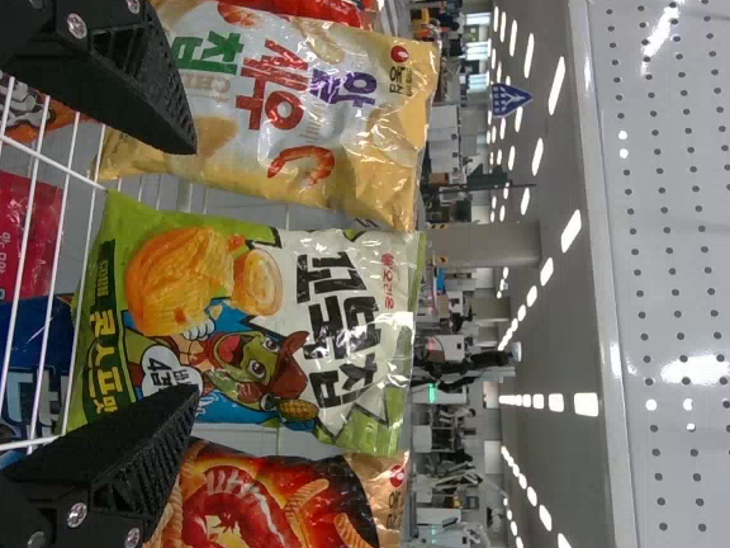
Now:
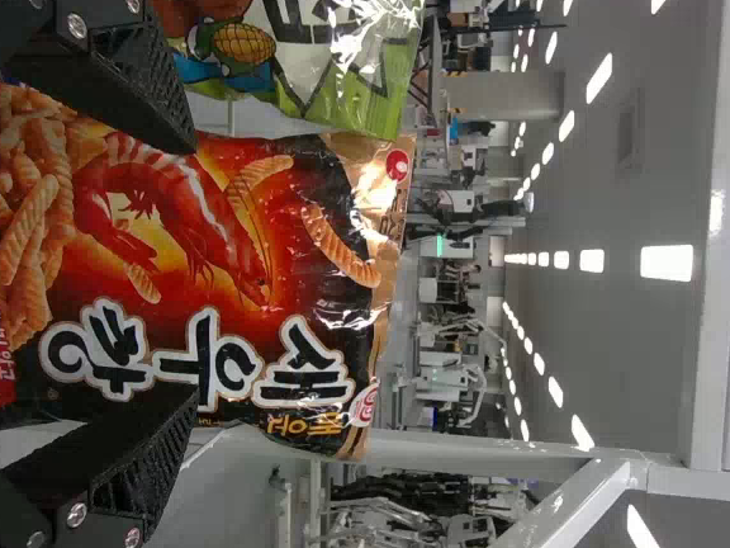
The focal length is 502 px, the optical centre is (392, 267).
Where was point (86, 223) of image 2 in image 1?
[189, 538]
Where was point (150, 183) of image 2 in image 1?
[234, 507]
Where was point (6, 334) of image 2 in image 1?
out of view
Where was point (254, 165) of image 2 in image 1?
[303, 489]
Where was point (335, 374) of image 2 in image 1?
out of view
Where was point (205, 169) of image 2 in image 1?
[271, 495]
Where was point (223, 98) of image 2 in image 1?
[278, 427]
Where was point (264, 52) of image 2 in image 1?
[311, 414]
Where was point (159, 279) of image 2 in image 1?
out of view
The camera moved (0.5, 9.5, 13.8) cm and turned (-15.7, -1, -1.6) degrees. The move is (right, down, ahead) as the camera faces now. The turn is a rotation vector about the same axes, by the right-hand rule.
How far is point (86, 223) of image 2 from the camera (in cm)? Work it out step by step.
Match in image 1: (189, 538)
Lens distortion: small
Without the rotation = (189, 538) rotated by (15.7, 1, 1.6) degrees = (213, 374)
Shift in y = 374 - 223 = 151 px
Pixels from centre = 374 - 267 = 107 px
Depth = (focal length * move down - pixels from centre * move ahead) / shift = (502 * 9.5 - 107 * 13.8) / 151 = (4769 - 1476.6) / 151 = 3292.4 / 151 = 21.8 cm
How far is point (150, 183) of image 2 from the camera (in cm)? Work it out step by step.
Match in image 1: (234, 507)
Lens distortion: small
Without the rotation = (234, 507) rotated by (15.7, 1, 1.6) degrees = (252, 350)
Shift in y = 350 - 183 = 167 px
Pixels from centre = 350 - 267 = 83 px
Depth = (focal length * move down - pixels from centre * move ahead) / shift = (502 * 9.5 - 83 * 13.8) / 167 = (4769 - 1145.4) / 167 = 3623.6 / 167 = 21.7 cm
